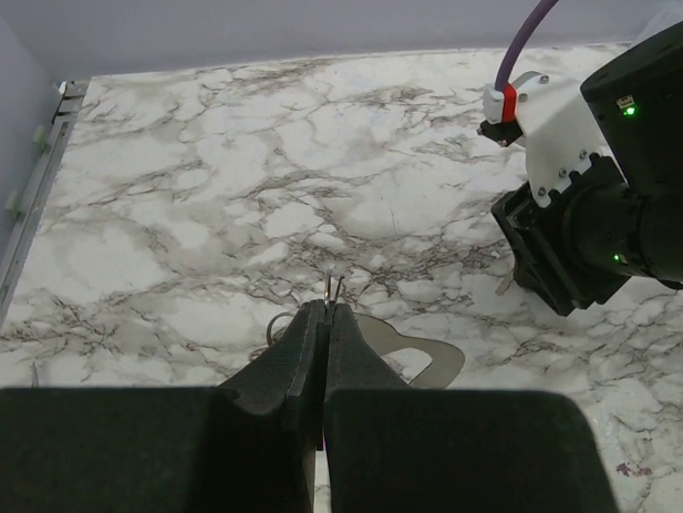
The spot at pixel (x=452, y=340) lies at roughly 0.370 m from the camera.
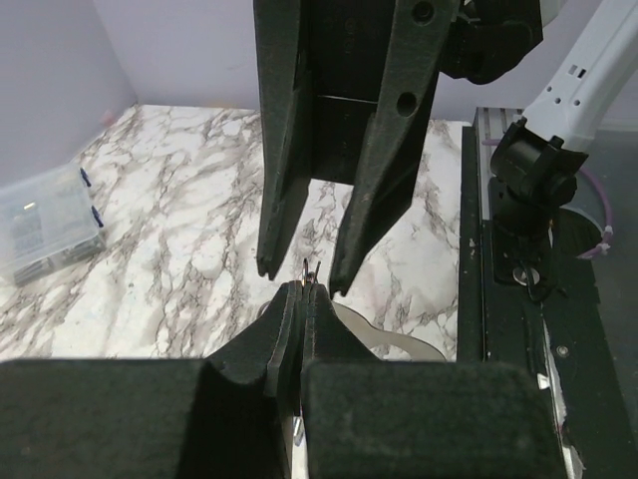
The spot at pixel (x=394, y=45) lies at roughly 0.147 m from the camera.
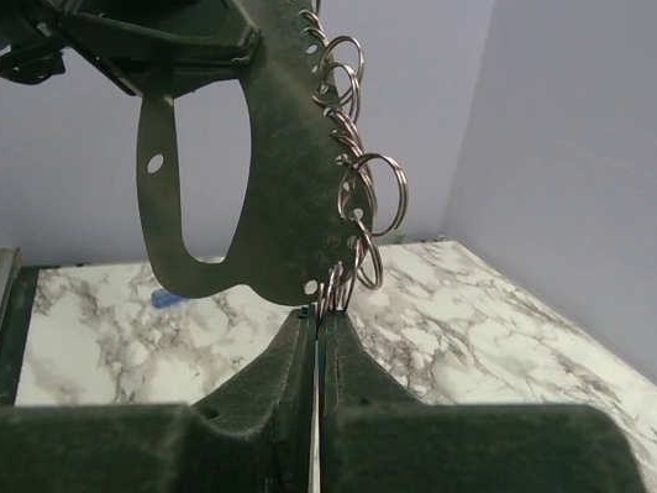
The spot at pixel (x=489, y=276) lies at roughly 0.827 m from the camera.
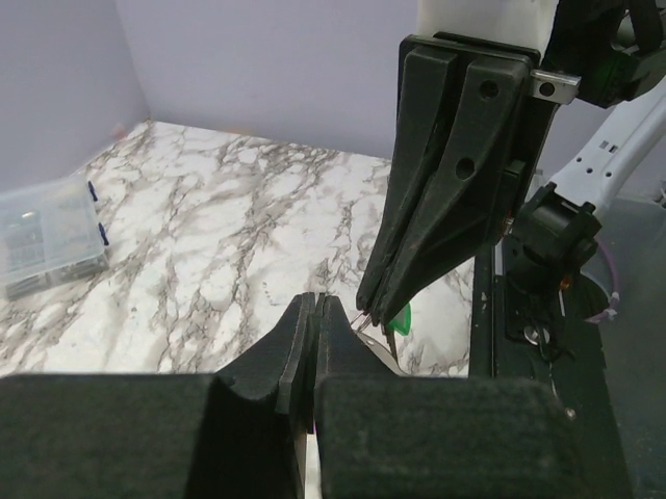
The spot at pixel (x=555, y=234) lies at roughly 0.447 m from the camera.
